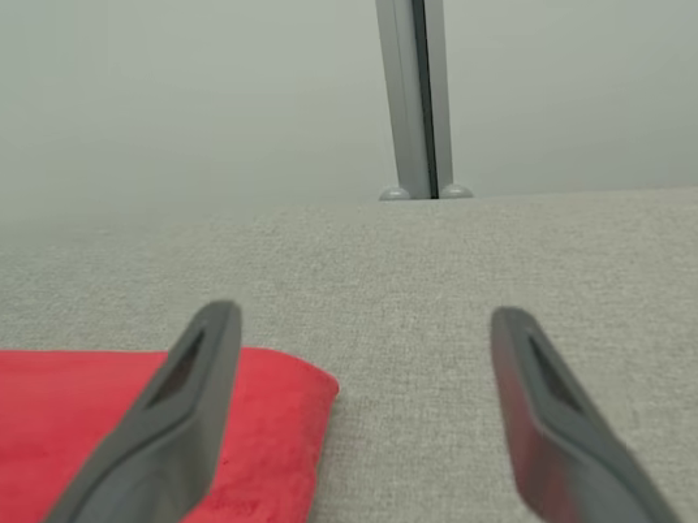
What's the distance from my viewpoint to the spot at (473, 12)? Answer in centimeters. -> 63.2
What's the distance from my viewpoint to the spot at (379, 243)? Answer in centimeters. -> 37.9
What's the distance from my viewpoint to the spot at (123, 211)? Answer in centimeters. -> 84.7
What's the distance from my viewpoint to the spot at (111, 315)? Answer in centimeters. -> 34.8
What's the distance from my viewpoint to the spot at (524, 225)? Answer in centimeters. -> 37.9
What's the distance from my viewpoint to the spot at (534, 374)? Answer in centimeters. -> 8.7
